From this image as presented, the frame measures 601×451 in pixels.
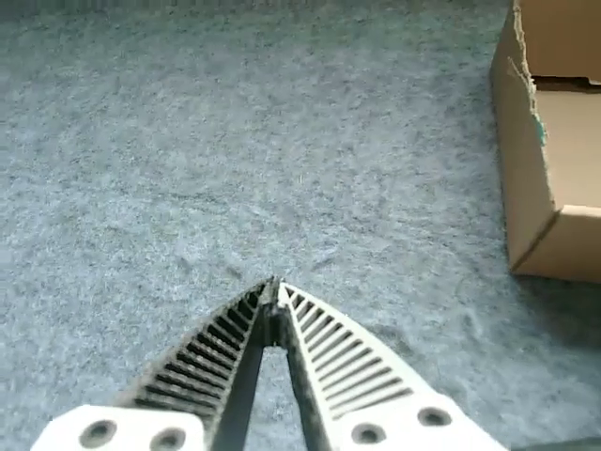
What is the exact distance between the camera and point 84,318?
205 mm

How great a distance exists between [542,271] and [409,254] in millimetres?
56

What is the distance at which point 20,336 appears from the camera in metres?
0.203

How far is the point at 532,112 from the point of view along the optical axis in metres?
0.179

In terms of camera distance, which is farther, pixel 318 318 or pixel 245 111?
pixel 245 111

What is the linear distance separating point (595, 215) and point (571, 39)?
0.461 ft

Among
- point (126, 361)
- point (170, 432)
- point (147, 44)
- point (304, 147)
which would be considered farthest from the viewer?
point (147, 44)

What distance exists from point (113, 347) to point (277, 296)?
112 millimetres

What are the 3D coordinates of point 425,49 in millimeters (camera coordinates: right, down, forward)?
(84, -118, 285)

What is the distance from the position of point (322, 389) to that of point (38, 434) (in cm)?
15.5

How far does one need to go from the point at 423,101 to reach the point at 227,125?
121mm

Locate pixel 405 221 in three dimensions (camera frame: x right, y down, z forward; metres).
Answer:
(0.053, -0.002, 0.215)

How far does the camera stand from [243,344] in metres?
0.102

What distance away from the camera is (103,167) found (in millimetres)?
257

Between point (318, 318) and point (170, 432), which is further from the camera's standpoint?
point (318, 318)

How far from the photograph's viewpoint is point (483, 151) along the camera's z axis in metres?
0.234

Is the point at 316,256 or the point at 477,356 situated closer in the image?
the point at 477,356

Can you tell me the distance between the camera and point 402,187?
0.227m

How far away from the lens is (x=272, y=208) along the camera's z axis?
8.98 inches

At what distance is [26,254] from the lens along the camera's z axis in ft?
0.751

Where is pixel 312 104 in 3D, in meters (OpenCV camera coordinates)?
(0.008, -0.076, 0.268)

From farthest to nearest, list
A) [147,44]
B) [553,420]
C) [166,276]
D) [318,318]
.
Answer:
[147,44]
[166,276]
[553,420]
[318,318]

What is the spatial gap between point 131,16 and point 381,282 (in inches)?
11.71
